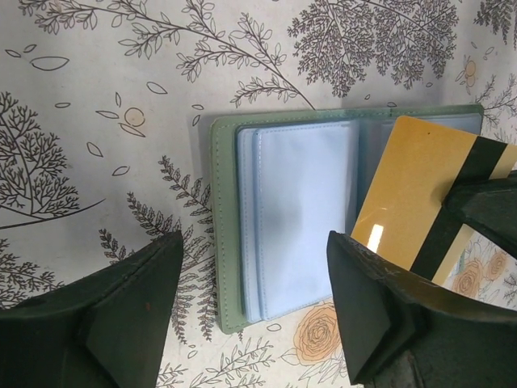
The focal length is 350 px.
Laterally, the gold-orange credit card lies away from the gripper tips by 8 cm right.
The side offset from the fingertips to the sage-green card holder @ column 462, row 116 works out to 11 cm right.
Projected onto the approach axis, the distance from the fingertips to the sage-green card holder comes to 7 cm.
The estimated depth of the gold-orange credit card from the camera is 16 cm.
